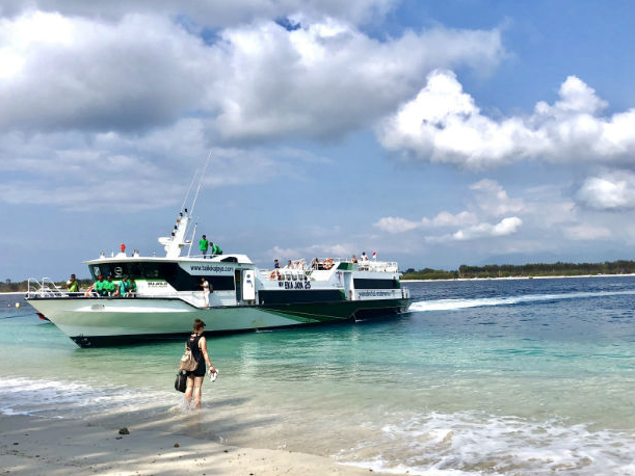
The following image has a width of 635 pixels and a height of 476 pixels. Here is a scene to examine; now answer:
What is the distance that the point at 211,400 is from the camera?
40.6 ft

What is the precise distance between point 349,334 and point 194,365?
64.2 ft

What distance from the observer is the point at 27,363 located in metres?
21.0

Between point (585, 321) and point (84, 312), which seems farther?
point (585, 321)

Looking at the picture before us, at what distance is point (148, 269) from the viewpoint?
25931 millimetres

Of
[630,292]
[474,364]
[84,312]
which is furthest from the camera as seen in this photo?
[630,292]

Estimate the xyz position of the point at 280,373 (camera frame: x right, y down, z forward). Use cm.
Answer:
(-112, 411, 1636)

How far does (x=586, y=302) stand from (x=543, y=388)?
4666 centimetres

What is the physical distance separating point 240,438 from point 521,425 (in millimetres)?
4968

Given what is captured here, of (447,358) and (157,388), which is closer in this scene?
(157,388)

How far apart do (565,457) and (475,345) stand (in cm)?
1569

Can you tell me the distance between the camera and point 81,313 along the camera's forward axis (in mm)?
24262

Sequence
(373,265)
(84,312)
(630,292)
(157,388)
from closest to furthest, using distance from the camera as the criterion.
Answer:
(157,388) < (84,312) < (373,265) < (630,292)

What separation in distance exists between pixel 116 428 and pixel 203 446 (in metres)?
2.38

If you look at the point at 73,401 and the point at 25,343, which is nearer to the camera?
the point at 73,401

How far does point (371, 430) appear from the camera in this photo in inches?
367

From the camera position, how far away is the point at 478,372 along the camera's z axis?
1570 centimetres

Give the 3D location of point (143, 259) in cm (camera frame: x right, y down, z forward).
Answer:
(-793, 101, 2540)

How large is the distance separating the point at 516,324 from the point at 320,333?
12.5 metres

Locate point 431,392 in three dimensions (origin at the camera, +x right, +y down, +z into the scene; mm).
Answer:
(2749, 3720, 12805)

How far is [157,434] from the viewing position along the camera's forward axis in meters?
9.27

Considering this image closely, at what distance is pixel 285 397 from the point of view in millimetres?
12567

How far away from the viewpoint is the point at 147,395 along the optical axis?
1338 centimetres
